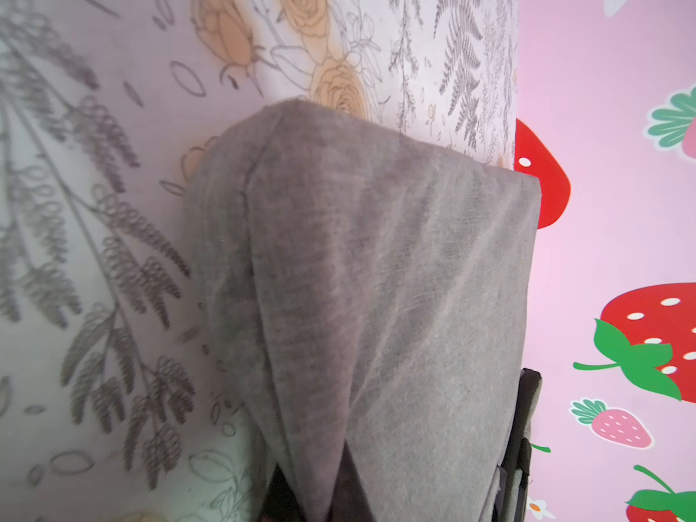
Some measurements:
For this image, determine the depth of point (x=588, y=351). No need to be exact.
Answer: Close to 48 cm.
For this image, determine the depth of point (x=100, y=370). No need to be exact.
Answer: Close to 6 cm.
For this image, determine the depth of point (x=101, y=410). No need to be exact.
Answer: Close to 6 cm.
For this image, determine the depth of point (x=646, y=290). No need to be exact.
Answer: Close to 41 cm.
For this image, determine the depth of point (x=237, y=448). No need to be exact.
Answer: Close to 10 cm.
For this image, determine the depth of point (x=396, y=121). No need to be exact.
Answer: Close to 16 cm.
